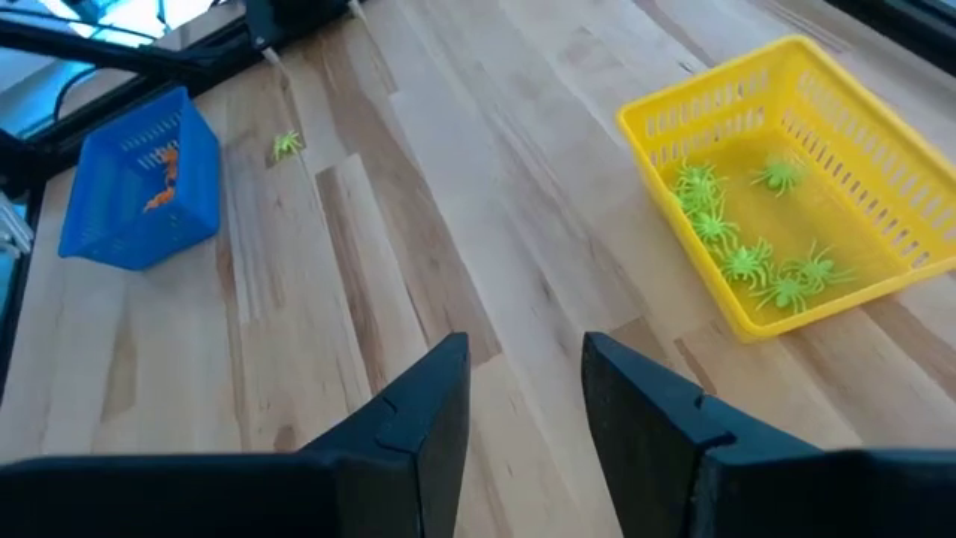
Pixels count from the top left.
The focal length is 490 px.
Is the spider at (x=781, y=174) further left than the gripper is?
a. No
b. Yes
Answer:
a. No
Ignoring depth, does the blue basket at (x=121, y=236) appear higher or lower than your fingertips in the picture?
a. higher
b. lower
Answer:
a. higher
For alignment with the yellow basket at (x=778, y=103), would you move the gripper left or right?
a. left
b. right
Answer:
b. right
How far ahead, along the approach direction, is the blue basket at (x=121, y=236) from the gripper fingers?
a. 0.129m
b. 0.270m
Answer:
b. 0.270m
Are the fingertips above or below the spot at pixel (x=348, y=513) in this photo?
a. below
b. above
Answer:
b. above
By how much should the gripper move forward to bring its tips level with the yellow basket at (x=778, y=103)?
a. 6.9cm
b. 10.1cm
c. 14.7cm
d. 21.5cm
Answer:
d. 21.5cm
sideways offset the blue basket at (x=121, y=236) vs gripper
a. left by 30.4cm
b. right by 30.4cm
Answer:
a. left by 30.4cm
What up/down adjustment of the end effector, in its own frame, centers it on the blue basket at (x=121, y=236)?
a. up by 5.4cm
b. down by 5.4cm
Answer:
b. down by 5.4cm
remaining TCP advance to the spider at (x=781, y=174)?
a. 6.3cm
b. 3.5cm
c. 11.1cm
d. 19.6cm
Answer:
d. 19.6cm
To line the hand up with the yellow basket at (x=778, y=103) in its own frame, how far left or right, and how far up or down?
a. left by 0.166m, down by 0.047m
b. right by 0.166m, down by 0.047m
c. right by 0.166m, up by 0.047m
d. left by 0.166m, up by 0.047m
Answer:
c. right by 0.166m, up by 0.047m
